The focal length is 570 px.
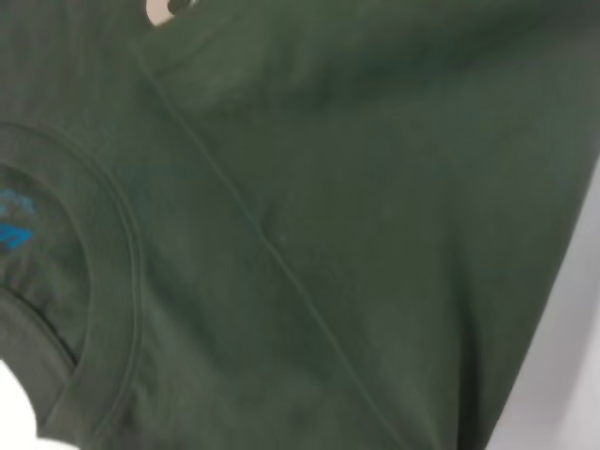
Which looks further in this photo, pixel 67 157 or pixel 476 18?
pixel 67 157

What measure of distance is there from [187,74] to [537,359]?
0.187 meters

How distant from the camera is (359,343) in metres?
0.229

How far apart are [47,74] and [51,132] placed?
29 millimetres

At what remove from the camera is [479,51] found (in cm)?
22.8

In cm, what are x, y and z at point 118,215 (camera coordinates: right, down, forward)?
(-8.4, -0.5, 25.8)

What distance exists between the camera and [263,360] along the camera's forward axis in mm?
235

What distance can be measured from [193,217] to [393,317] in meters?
0.096

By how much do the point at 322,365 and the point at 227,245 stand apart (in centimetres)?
6.5

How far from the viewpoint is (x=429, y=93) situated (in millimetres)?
231

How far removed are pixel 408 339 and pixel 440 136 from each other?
0.083 m

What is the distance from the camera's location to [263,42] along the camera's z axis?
0.247 meters

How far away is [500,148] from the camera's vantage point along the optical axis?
0.737 feet

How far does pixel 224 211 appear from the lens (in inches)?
9.76

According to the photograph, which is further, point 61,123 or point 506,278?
point 61,123

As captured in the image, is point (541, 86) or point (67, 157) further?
point (67, 157)

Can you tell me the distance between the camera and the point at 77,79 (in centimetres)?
26.8

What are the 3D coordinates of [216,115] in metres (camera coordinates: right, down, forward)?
(-0.039, -0.049, 0.251)

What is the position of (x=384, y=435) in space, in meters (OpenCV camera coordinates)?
(0.031, 0.082, 0.224)

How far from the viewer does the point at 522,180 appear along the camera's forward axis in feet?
0.727

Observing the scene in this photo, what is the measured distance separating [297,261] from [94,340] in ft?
0.322
